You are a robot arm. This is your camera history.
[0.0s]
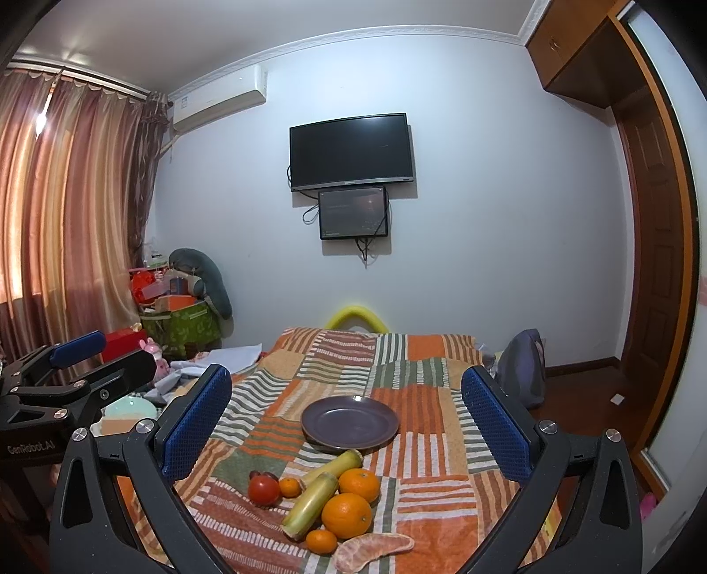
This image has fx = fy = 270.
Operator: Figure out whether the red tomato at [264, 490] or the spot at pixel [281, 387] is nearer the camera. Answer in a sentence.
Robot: Comparing the spot at pixel [281, 387] and the red tomato at [264, 490], the smaller distance from the camera belongs to the red tomato at [264, 490].
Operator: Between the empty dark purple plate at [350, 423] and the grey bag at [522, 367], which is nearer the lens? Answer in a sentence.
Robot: Between the empty dark purple plate at [350, 423] and the grey bag at [522, 367], the nearer to the camera turns out to be the empty dark purple plate.
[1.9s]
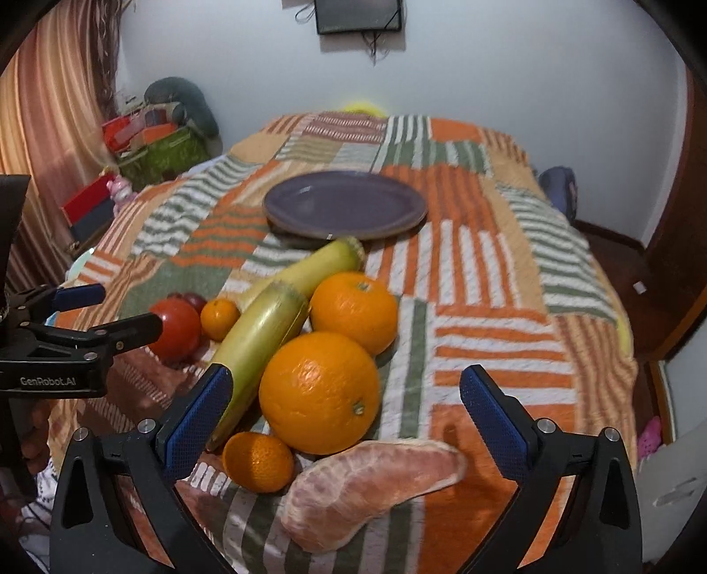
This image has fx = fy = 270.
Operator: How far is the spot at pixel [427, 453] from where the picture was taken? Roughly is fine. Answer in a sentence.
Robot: In camera coordinates, the spot at pixel [427, 453] has a depth of 13 cm.
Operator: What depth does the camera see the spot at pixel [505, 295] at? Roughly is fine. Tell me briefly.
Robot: The depth of the spot at pixel [505, 295] is 22 cm.
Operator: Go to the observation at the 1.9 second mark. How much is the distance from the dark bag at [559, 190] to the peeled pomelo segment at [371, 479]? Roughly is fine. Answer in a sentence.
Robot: distance from the dark bag at [559, 190] to the peeled pomelo segment at [371, 479] is roughly 145 cm
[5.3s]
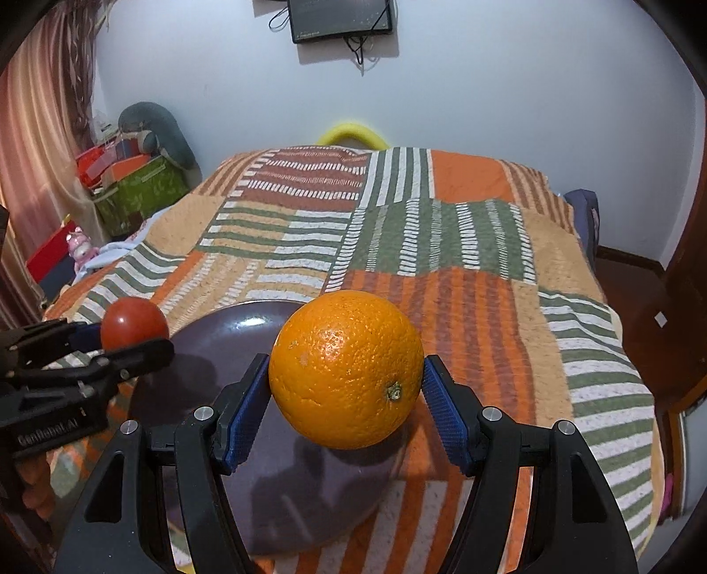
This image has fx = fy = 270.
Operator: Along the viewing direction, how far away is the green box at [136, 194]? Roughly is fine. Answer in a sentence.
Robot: Along the camera's viewing axis, the green box at [136, 194] is 101 cm out.
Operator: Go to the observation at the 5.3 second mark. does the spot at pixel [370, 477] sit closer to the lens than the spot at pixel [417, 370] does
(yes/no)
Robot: no
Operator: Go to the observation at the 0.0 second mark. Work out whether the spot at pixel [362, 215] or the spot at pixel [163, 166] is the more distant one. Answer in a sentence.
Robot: Of the spot at pixel [362, 215] and the spot at pixel [163, 166], the more remote from the camera is the spot at pixel [163, 166].
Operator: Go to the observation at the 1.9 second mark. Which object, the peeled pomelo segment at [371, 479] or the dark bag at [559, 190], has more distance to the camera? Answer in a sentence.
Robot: Out of the peeled pomelo segment at [371, 479] and the dark bag at [559, 190], the one further from the camera is the dark bag.
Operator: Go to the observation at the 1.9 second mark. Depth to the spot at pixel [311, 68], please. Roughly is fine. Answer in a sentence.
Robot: The camera is separated from the spot at pixel [311, 68] by 103 cm.
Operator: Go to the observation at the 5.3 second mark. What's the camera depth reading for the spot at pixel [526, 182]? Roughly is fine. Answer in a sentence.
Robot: The spot at pixel [526, 182] is at a depth of 31 cm.
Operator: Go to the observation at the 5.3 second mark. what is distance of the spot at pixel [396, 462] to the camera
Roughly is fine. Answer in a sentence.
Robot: The camera depth at the spot at pixel [396, 462] is 13 cm.
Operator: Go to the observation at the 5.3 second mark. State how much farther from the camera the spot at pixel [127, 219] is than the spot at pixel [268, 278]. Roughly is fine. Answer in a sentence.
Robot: The spot at pixel [127, 219] sits deeper in the scene than the spot at pixel [268, 278], by 76 cm.
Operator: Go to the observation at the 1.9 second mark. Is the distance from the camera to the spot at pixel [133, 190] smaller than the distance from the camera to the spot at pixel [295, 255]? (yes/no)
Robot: no
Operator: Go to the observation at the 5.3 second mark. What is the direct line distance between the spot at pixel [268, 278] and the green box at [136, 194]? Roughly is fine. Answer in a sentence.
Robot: Taking depth into account, the spot at pixel [268, 278] and the green box at [136, 194] are 130 cm apart.
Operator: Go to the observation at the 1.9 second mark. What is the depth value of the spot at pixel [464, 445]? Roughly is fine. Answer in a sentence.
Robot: From the lens, the spot at pixel [464, 445] is about 14 cm away.
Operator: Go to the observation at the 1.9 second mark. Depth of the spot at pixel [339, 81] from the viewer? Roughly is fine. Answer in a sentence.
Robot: Looking through the camera, the spot at pixel [339, 81] is about 106 cm away.
